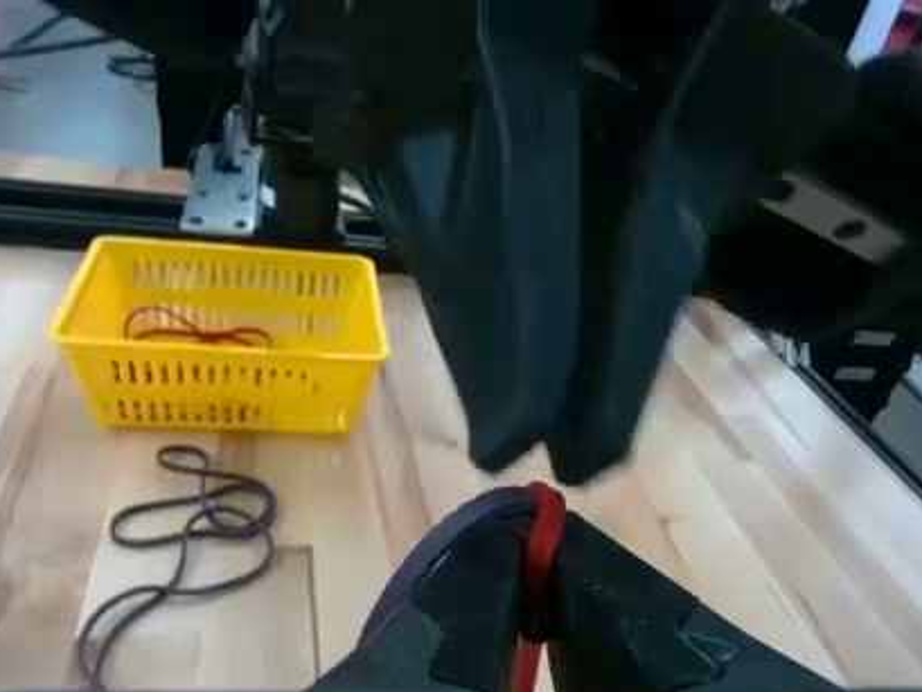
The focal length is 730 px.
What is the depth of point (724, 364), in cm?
53.8
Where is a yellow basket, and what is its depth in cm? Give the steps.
Pixel: (174, 382)
Endpoints: (53, 328), (386, 346)
Apparent size = √((386 - 53)² + (346 - 328)²) = 333 px
Physical size ≈ 15.1 cm
Distance from the camera = focal length × physical size / apparent size = 730 × 15.1 / 333 = 33.1 cm
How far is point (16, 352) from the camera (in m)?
0.393
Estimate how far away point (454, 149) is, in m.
0.114
